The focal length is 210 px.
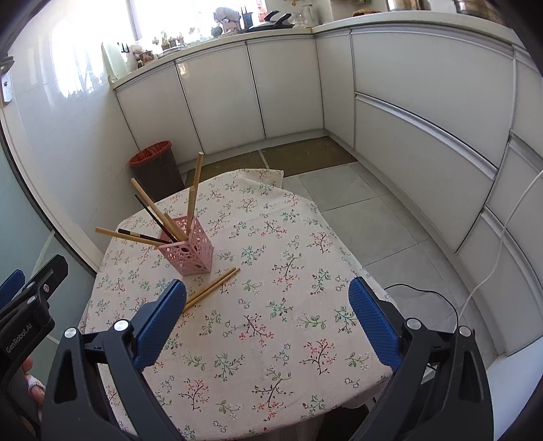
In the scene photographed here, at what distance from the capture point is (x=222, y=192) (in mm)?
568

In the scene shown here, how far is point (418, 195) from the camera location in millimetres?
615

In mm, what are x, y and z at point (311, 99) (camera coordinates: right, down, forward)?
(272, -769, 1108)

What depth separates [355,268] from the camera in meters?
0.358

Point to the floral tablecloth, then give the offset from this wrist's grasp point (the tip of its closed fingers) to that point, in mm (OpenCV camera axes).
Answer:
[271, 339], offset (5, 139, 155)

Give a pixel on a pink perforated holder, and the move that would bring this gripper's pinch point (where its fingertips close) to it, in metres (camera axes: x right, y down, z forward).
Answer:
[190, 251], offset (-0.136, 0.011, 0.216)

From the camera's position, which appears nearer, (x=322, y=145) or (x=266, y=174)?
(x=266, y=174)

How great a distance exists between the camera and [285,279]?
0.356m

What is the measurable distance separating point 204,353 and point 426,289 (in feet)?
2.129

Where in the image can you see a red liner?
[151, 152]

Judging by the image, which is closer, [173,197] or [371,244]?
[173,197]

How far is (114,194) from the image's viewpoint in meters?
0.786

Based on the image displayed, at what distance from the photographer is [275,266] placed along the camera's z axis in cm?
38.0

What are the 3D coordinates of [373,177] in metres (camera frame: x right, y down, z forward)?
(0.529, -0.234, 0.938)

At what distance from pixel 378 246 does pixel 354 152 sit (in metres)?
0.637

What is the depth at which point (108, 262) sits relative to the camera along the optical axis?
462mm

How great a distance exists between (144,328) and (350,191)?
0.944m

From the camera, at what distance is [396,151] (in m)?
0.663

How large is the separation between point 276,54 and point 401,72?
0.736 metres

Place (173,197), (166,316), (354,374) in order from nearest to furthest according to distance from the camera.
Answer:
(166,316)
(354,374)
(173,197)
